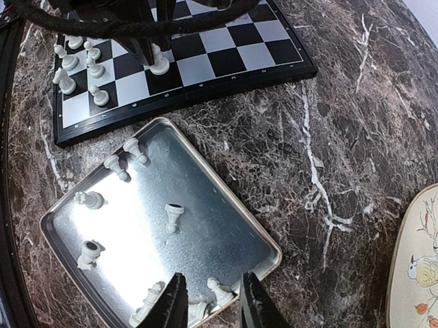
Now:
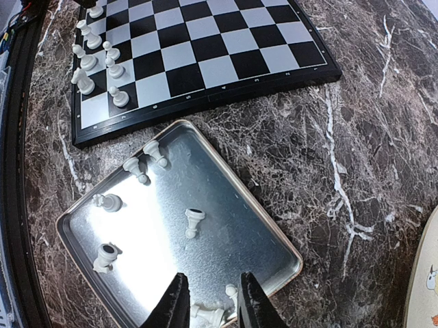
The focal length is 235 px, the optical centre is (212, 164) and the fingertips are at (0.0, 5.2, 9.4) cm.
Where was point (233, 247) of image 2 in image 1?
[212, 241]
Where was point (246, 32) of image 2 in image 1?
[223, 31]
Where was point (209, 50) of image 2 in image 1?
[187, 49]
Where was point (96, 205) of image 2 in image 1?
[78, 202]
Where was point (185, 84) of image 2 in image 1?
[164, 82]
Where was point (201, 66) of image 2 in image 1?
[179, 65]
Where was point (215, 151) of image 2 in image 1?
[193, 147]
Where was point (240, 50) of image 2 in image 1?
[218, 49]
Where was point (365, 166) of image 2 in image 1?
[341, 159]
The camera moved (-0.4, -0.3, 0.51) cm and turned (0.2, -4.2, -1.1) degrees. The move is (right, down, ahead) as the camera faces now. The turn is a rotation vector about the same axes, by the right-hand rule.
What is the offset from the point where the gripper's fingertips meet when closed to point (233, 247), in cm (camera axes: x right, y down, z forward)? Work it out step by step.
Match in image 1: (212, 241)
Lens distortion: small
Corrected for the turn = (212, 241) rotated by (-0.2, 4.2, 1.1) degrees = (228, 242)
Shift in x = 228 - 233 = -5 px, too small to triangulate
Estimated depth ≈ 18.8 cm
Right of the camera ≈ 1.7 cm
Down from the camera ≈ 7.0 cm
From the fingertips = (right, down, depth) - fingertips = (1.7, 7.0, 18.8) - (0.0, 5.2, 9.4) = (1.7, 1.8, 9.4) cm
Is that point where the fingertips would close? no
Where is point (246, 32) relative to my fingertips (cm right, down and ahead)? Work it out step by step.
Match in image 1: (223, 31)
Lens distortion: too large to triangulate
Estimated depth ≈ 21.9 cm
Right of the camera ≈ 3.5 cm
Down from the camera ≈ -13.9 cm
From the fingertips = (right, down, depth) - fingertips = (3.5, -13.9, 21.9) - (0.0, 5.2, 9.4) = (3.5, -19.1, 12.5) cm
Is that point where the fingertips would close? no
